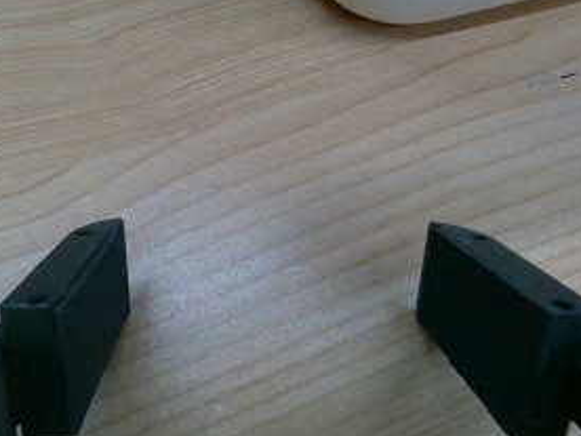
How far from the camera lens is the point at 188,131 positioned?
131 mm

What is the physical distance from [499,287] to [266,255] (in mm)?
56

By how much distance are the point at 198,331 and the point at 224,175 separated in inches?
1.73

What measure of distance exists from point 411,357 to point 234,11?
0.124 meters

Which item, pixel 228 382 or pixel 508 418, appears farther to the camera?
pixel 228 382

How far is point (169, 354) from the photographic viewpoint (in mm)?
101

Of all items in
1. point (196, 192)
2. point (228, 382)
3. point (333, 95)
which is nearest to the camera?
point (228, 382)

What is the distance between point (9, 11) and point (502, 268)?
0.168 meters

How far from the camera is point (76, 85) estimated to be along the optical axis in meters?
0.135

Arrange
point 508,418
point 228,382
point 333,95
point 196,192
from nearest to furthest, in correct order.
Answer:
point 508,418, point 228,382, point 196,192, point 333,95

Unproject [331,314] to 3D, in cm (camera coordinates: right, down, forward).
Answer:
(0.9, 2.3, 11.0)

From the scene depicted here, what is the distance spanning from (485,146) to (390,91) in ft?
0.105

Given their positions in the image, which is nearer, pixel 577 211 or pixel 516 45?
pixel 577 211

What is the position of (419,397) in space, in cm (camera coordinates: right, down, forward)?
(2.8, 3.9, 10.4)

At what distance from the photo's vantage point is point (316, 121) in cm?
13.9

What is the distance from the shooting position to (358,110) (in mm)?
142

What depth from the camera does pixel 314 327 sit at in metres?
0.108

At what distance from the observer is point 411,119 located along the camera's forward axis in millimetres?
143

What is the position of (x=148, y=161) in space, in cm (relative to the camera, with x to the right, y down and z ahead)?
(-4.0, -1.6, 12.5)

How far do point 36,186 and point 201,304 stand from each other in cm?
5.7

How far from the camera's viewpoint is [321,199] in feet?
0.412

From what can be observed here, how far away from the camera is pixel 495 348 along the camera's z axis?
0.248 feet

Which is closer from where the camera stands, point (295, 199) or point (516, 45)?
point (295, 199)
